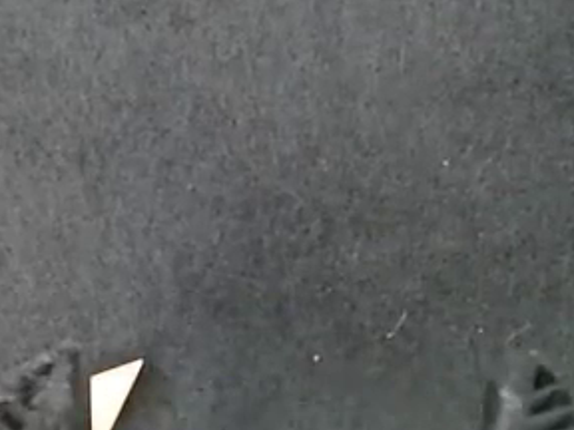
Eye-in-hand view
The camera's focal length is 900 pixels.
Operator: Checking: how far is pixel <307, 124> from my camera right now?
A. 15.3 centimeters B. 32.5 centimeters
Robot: A.
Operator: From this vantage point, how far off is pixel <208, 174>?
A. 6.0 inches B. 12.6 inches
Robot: A.
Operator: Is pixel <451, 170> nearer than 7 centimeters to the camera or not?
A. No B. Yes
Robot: A.
